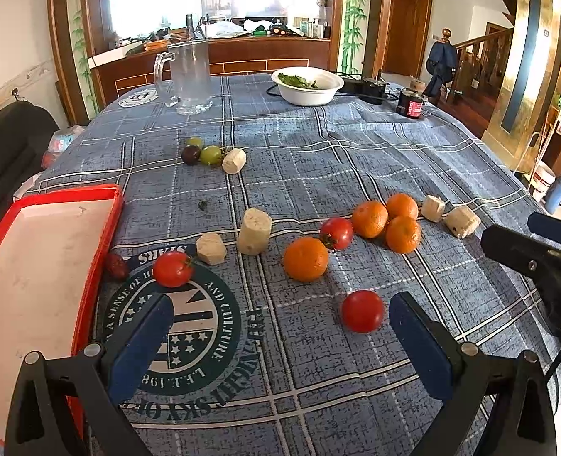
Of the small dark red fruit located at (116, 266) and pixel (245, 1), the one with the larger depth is pixel (245, 1).
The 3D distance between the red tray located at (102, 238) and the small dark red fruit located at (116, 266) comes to 2.9 centimetres.
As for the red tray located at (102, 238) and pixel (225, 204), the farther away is pixel (225, 204).
